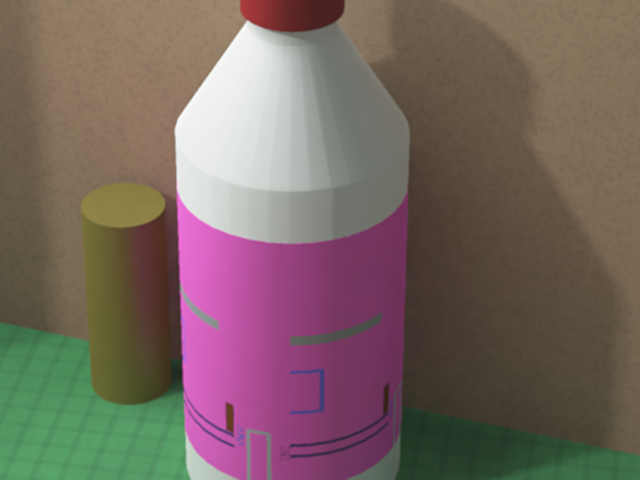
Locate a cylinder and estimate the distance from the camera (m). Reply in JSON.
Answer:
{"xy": [127, 292], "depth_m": 0.745}

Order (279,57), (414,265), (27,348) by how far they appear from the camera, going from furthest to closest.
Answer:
(27,348), (414,265), (279,57)

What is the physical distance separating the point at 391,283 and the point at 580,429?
10.2cm

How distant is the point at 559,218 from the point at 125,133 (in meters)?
0.145

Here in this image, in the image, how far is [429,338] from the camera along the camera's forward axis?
29.57 inches

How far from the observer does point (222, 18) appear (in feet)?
2.340

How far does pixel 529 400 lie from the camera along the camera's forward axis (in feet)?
2.463

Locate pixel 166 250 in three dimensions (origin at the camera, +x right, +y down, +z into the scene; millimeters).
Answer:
(-50, 3, 751)

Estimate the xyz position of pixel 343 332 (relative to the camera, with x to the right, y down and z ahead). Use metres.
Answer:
(0.007, 0.027, 0.681)

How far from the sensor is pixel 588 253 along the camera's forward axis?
0.714 metres

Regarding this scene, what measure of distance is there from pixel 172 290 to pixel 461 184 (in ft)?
0.383

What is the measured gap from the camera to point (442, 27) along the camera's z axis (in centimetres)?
68.9

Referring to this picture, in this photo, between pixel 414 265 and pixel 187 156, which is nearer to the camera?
pixel 187 156

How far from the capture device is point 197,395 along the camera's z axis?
2.328 ft

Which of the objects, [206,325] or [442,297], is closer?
[206,325]

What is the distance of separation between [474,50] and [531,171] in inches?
1.70

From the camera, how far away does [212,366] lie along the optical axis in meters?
0.696

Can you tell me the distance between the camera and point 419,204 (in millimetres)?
725
